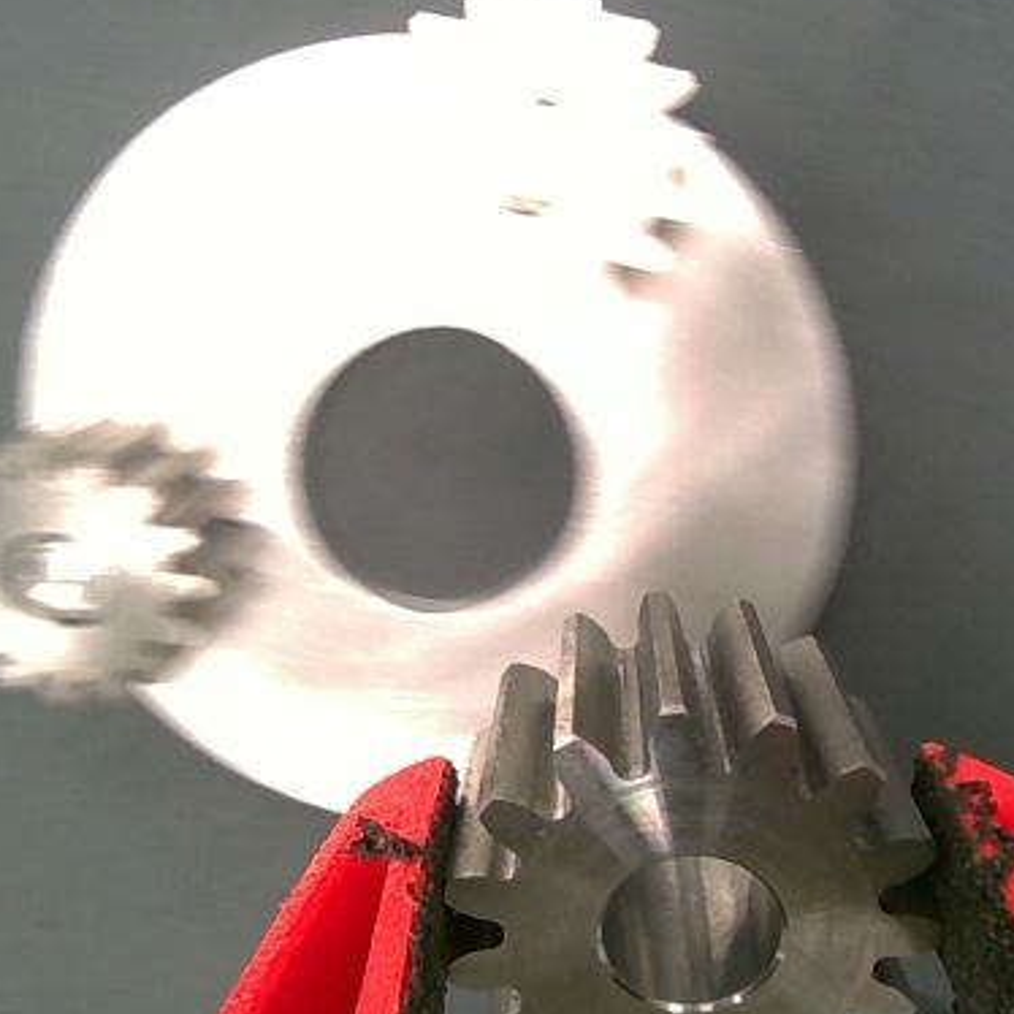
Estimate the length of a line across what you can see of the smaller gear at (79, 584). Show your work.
Real span ≈ 3.9 cm
Endpoints: (63, 433), (92, 695)
Apparent span = sqrt((92 - 63)^2 + (695 - 433)^2) = 264 px
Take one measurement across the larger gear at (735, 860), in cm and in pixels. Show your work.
Real span ≈ 3.7 cm
Endpoints: (456, 860), (928, 860)
Apparent span = 928 - 456 = 472 px
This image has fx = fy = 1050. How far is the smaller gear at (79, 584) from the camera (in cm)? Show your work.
Distance from the camera = focal length * real span / apparent span = 1050 * 3.9 / 264 = 15.5 cm
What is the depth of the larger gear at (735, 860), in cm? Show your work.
Distance from the camera = focal length * real span / apparent span = 1050 * 3.7 / 472 = 8.2 cm
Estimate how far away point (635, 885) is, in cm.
8.9
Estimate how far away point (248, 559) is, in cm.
17.7
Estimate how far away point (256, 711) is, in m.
0.19
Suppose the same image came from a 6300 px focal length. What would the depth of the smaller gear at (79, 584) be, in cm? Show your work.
Distance from the camera = focal length * real span / apparent span = 6300 * 3.9 / 264 = 93.1 cm
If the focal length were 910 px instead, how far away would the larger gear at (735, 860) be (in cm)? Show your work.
Distance from the camera = focal length * real span / apparent span = 910 * 3.7 / 472 = 7.1 cm
